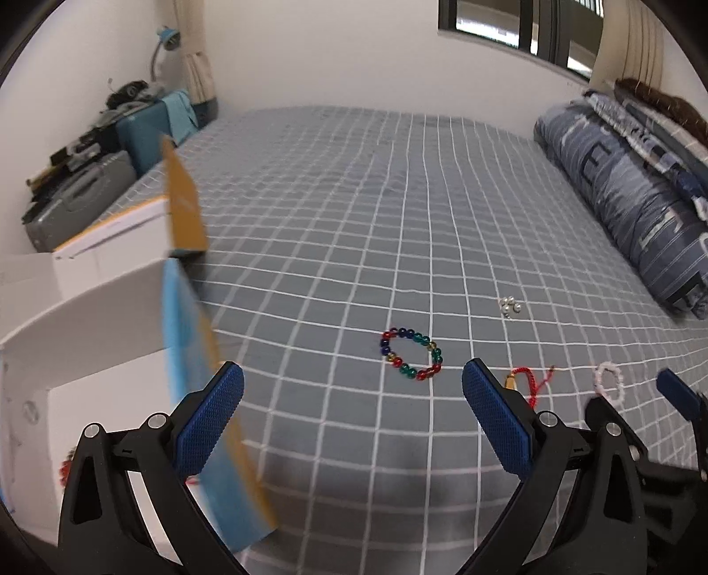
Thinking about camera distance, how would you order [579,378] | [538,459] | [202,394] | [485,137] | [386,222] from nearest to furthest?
[538,459] < [202,394] < [579,378] < [386,222] < [485,137]

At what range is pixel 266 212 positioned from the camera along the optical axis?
1.574 feet

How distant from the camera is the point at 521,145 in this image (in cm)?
78.0

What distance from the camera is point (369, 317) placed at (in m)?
0.31

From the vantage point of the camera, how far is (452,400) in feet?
0.78

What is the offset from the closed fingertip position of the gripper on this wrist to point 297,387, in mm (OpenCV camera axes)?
(-53, 59, 118)

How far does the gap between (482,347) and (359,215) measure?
0.31 meters

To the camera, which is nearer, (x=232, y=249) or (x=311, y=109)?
(x=232, y=249)

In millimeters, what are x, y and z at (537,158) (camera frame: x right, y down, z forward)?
(677, -485, 738)

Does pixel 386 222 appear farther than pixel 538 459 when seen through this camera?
Yes

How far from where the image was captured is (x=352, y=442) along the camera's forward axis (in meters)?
0.21

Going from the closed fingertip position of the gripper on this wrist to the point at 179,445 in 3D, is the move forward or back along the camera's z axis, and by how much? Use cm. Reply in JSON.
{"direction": "back", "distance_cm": 7.4}

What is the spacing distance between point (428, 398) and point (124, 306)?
0.31 m

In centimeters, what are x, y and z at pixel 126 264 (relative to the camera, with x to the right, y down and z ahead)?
(-38.7, -4.5, 34.7)

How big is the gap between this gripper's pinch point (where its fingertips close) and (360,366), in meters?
0.14

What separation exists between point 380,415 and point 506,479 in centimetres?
14.4

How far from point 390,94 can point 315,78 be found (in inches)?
12.11

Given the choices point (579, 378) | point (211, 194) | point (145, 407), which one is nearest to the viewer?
point (145, 407)

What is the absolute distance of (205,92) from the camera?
797 millimetres

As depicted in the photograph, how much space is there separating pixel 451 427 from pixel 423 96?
1.09 metres

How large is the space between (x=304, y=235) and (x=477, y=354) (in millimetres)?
308

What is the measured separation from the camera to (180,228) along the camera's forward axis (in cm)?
23.8

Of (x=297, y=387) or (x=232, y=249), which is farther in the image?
(x=232, y=249)

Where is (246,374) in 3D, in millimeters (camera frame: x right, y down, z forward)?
(-108, 86, 254)

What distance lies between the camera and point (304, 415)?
0.752 feet

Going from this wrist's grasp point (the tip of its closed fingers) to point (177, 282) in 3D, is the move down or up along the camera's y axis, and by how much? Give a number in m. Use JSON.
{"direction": "up", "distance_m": 0.042}

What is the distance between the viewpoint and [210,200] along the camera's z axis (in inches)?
20.76
